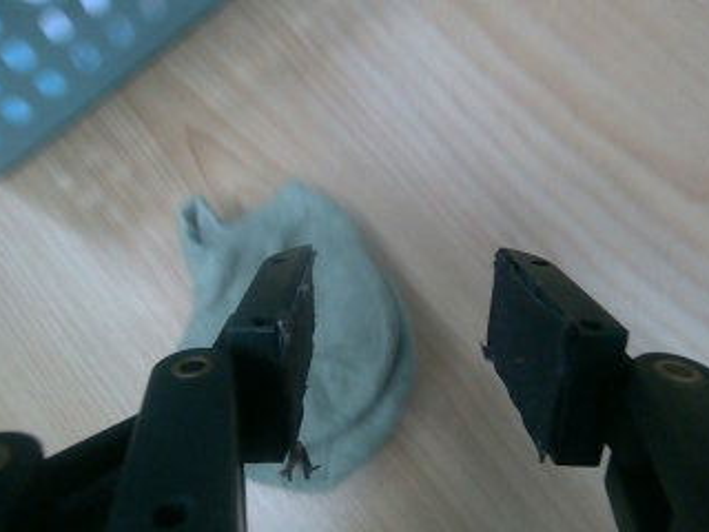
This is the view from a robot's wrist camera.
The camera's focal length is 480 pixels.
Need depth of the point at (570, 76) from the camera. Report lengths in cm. 18.1 cm
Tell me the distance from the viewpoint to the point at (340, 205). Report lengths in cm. 17.4 cm
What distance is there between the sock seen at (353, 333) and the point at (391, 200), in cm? 5.0 cm
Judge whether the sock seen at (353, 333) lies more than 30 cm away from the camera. no
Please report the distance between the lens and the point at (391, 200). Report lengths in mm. 174 mm
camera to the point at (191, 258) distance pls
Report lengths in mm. 171 mm
